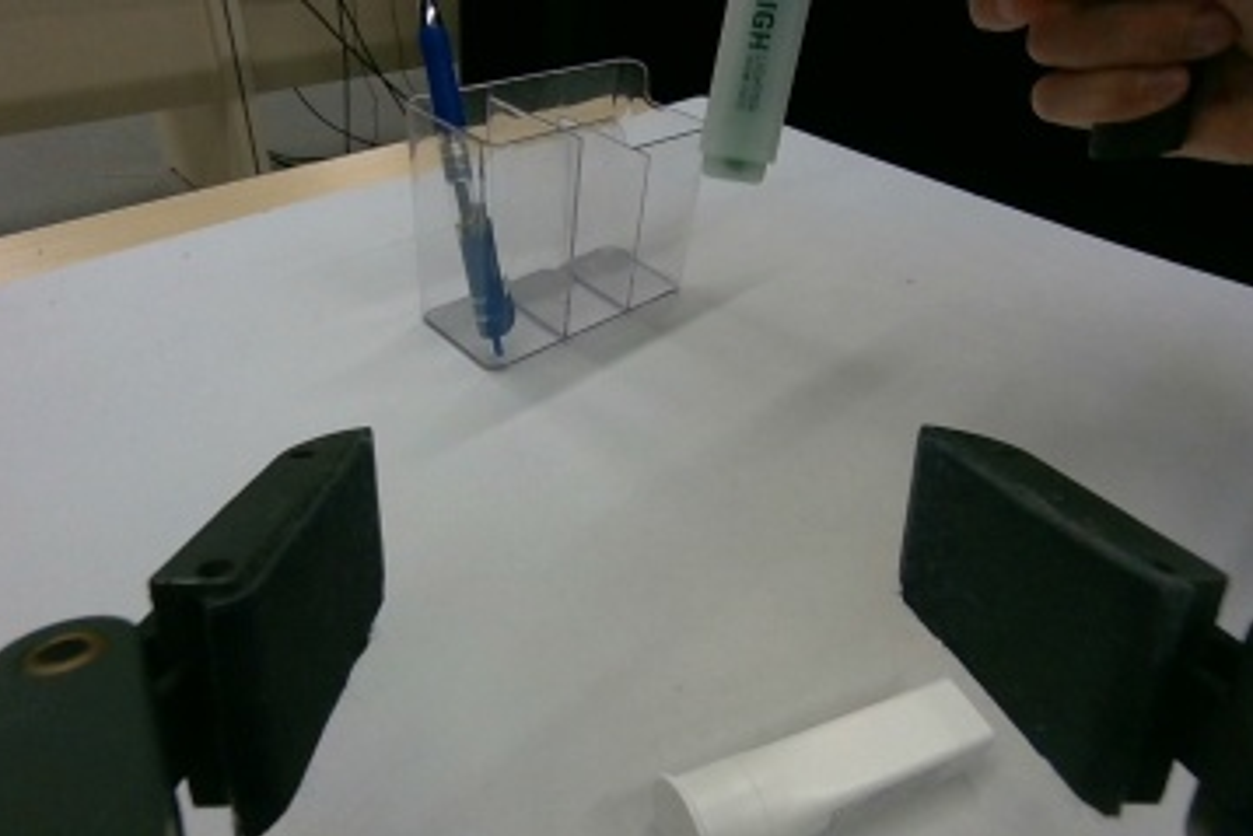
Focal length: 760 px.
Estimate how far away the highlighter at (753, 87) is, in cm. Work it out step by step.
Actual size ≈ 2.5 cm
Edge pixels: (711, 79), (790, 95)
Size in pixels = √((790 - 711)² + (95 - 79)²) = 81 px
Distance = focal length · actual size / size in pixels = 760 · 2.5 / 81 = 23.5 cm
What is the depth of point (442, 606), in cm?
23.9
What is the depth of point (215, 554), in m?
0.068
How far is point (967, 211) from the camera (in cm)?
51.3
